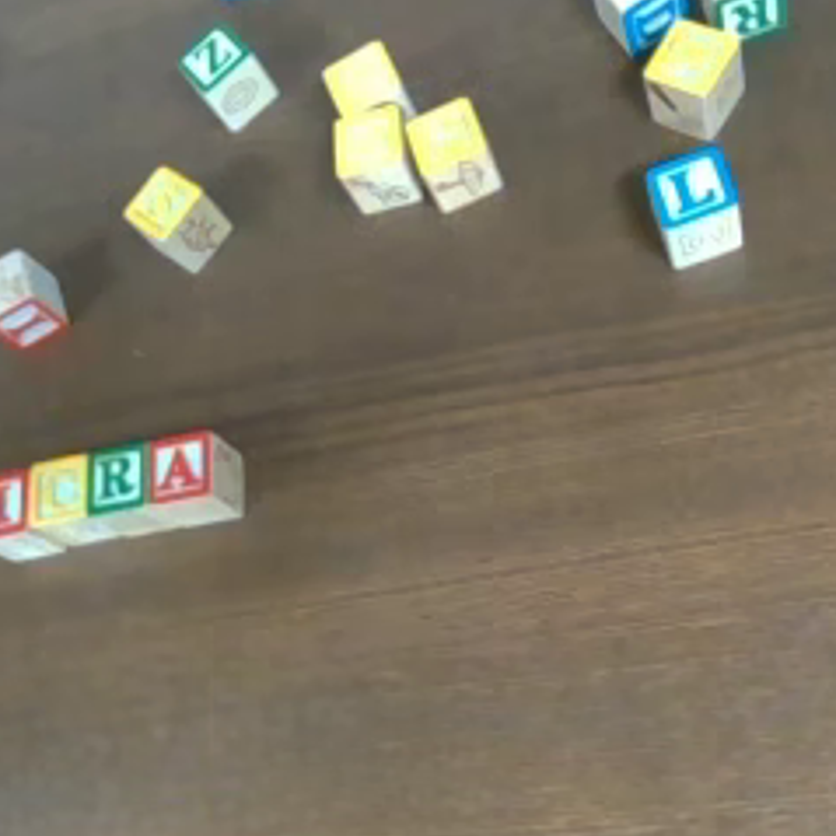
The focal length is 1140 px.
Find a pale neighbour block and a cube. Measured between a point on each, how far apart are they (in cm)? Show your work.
Pale neighbour block: at (180, 218), depth ≈ 52.4 cm
Cube: at (15, 288), depth ≈ 54.0 cm
Offset in the image plane ≈ 8.8 cm
Depth offset = 54.0 − 52.4 = 1.6 cm
Straight-line distance = √(offset in the image plane² + depth offset²) = √(8.8² + 1.6²) = 8.9 cm
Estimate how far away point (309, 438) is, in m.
0.508
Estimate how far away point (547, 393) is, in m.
0.481
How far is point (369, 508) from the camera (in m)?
0.491
